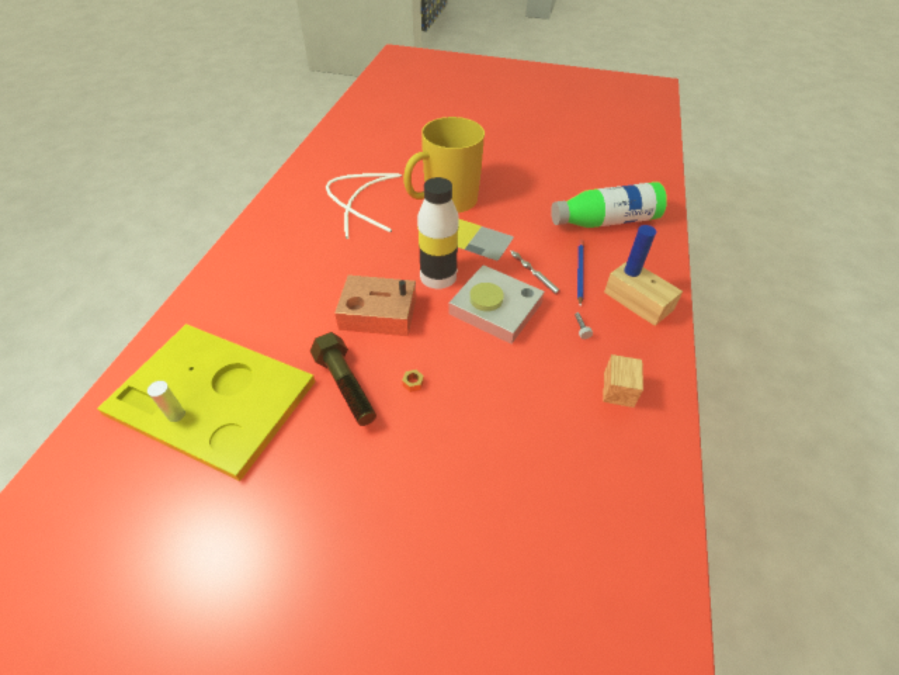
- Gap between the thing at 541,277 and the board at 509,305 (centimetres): 2.0 cm
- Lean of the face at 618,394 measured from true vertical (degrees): 0°
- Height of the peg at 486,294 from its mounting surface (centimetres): 0.8 cm
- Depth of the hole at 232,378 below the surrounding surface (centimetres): 0.9 cm
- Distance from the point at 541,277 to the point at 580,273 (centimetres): 5.0 cm
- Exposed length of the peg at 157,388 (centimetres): 4.3 cm
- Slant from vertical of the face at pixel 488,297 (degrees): 90°
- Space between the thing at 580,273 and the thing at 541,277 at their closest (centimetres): 2.0 cm
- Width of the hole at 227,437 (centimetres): 3.1 cm
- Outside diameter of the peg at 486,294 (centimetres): 3.8 cm
